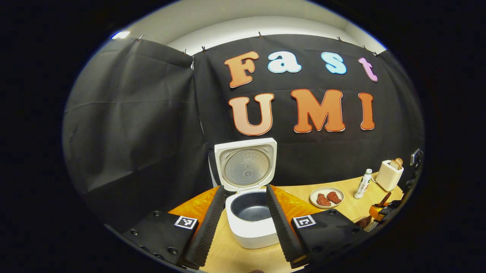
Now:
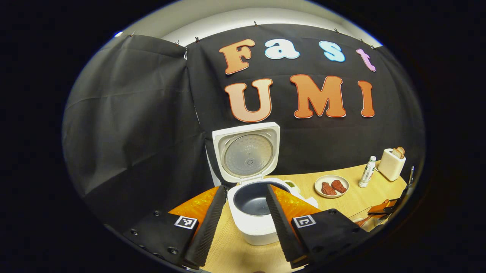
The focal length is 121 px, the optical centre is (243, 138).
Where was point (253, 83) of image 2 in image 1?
[256, 97]
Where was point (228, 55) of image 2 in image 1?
[232, 68]
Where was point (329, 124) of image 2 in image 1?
[328, 138]
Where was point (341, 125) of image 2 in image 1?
[340, 139]
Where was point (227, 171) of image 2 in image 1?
[227, 180]
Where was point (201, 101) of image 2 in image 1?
[206, 112]
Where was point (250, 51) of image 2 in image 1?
[254, 64]
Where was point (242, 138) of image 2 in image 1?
[241, 153]
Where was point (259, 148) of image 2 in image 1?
[256, 162]
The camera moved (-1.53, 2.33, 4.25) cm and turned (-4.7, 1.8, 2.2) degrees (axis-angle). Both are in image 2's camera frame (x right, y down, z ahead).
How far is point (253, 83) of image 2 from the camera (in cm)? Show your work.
In image 1: (256, 97)
Lens distortion: too large to triangulate
Depth by eye ~ 71.3 cm
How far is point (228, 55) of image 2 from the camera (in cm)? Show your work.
In image 1: (232, 68)
Lens distortion: too large to triangulate
Depth by eye ~ 72.0 cm
